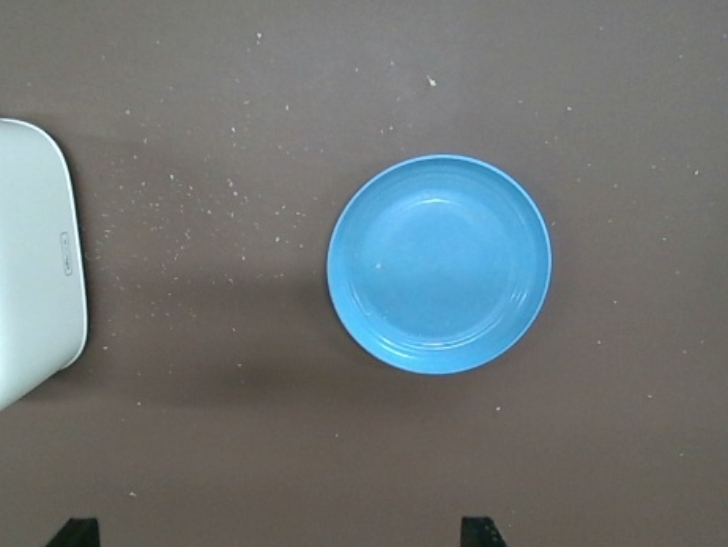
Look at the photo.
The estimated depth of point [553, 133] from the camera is 55.8 cm.
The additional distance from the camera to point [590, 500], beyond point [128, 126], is 8.9 cm.
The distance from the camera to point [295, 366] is 58.5 cm.
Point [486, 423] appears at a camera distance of 60.5 cm.
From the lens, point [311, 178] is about 55.4 cm away.
